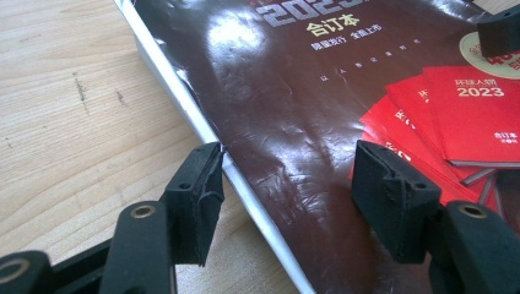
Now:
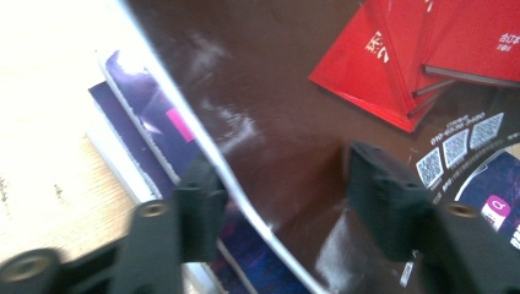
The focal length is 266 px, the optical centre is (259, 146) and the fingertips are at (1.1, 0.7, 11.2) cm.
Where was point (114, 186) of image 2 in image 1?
[162, 96]
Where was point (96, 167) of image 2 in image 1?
[148, 81]
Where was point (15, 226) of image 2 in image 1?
[90, 117]
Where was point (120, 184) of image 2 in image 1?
[167, 95]
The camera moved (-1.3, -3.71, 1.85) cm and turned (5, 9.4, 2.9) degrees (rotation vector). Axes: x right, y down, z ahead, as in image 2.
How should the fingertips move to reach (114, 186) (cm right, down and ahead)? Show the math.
Match in image 1: (162, 96)
Lens distortion: small
Corrected for the turn = (162, 96) rotated by (-5, -9.4, -2.9) degrees = (108, 123)
Parallax in y = 123 − 186 = -63 px
Pixels from centre = 123 − 146 = -23 px
Depth = (focal length × move down − pixels from centre × move ahead) / parallax = (266 × (-3.71) − (-23) × 1.85) / (-63) = (-986.86 − (-42.55)) / (-63) = -944.31 / (-63) = 15.0 cm
Right of the camera = (x − centre x) × depth / focal length = (114 − 259) × 15.0 / 266 = -8.2 cm
Down from the camera = (y − centre y) × depth / focal length = (186 − 146) × 15.0 / 266 = 2.3 cm
From the fingertips = (right, down, depth) − fingertips = (-8.2, 2.3, 15.0) − (1.1, 0.7, 11.2) = (-9.3, 1.6, 3.8) cm
Is that point where the fingertips would close? no
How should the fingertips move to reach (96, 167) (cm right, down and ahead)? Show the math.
Match in image 1: (148, 81)
Lens distortion: small
Corrected for the turn = (148, 81) rotated by (-5, -9.4, -2.9) degrees = (92, 108)
Parallax in y = 108 − 167 = -59 px
Pixels from centre = 108 − 146 = -38 px
Depth = (focal length × move down − pixels from centre × move ahead) / parallax = (266 × (-3.71) − (-38) × 1.85) / (-59) = (-986.86 − (-70.3)) / (-59) = -916.56 / (-59) = 15.5 cm
Right of the camera = (x − centre x) × depth / focal length = (96 − 259) × 15.5 / 266 = -9.5 cm
Down from the camera = (y − centre y) × depth / focal length = (167 − 146) × 15.5 / 266 = 1.2 cm
From the fingertips = (right, down, depth) − fingertips = (-9.5, 1.2, 15.5) − (1.1, 0.7, 11.2) = (-10.6, 0.5, 4.3) cm
Is that point where the fingertips would close? no
